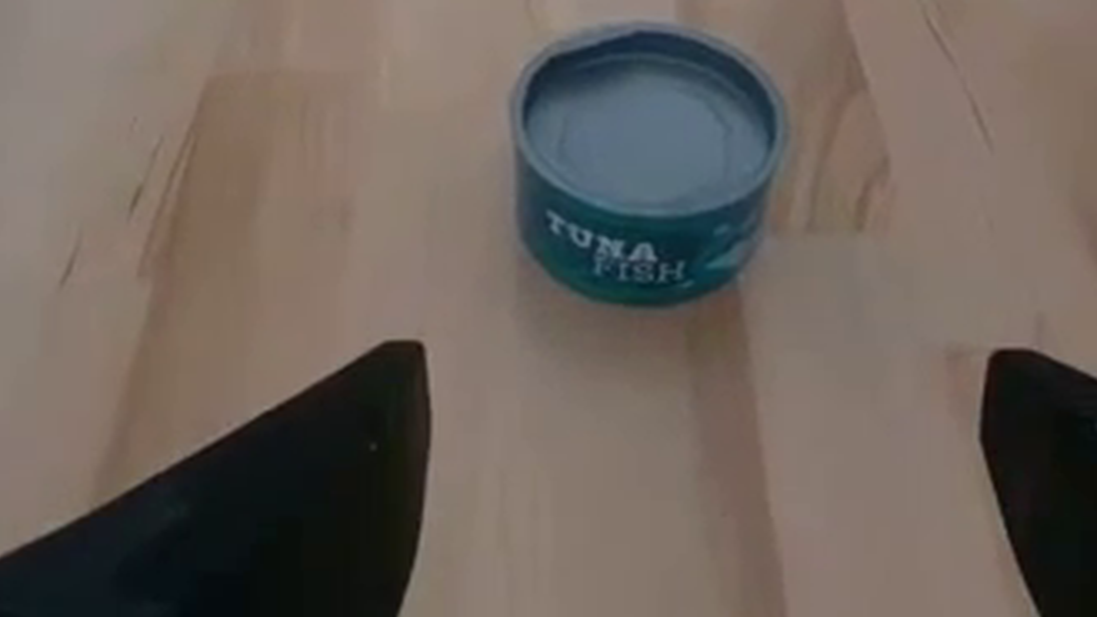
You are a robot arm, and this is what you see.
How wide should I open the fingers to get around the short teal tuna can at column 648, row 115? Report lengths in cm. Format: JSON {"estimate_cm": 5.9}
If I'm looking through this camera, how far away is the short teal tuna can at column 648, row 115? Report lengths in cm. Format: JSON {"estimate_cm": 26.1}
